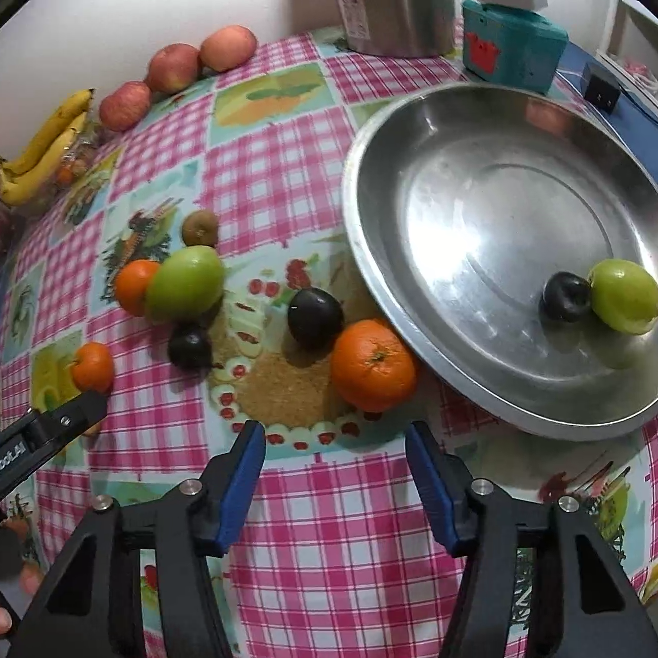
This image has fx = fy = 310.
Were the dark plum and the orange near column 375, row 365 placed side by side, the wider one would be the orange.
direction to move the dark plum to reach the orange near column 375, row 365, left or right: left
